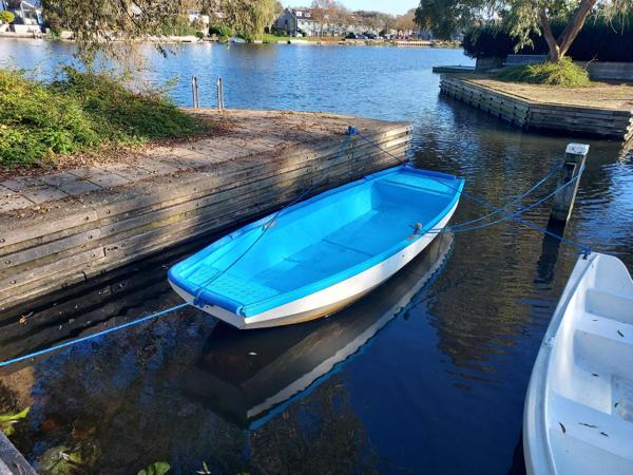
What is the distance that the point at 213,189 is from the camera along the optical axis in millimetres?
8500

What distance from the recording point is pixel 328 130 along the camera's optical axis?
12.6 m

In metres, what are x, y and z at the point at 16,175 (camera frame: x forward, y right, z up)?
(7.71, -5.06, 1.04)

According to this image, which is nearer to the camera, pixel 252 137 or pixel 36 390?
pixel 36 390

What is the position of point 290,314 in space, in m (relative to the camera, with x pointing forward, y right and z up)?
(5.54, -0.31, -0.93)

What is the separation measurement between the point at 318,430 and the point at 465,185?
9425mm

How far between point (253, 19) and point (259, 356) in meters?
11.2

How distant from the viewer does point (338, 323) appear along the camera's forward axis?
6.44 meters

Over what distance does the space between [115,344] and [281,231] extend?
9.29 feet

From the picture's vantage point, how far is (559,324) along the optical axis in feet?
16.1

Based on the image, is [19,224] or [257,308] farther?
[19,224]

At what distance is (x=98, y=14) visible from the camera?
1021 centimetres

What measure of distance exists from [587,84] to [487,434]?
88.7 ft

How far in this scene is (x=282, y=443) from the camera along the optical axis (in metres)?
4.46

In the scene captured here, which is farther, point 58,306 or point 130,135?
point 130,135

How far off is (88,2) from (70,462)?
31.3 feet

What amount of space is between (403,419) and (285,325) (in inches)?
76.9

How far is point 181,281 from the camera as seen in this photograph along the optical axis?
17.9ft

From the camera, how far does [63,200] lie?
688 centimetres

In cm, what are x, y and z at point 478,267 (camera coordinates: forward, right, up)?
(805, 285, -53)

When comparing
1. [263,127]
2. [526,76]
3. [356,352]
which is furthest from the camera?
[526,76]

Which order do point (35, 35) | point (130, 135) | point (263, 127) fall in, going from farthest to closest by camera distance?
1. point (35, 35)
2. point (263, 127)
3. point (130, 135)

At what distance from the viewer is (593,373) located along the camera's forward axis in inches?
196
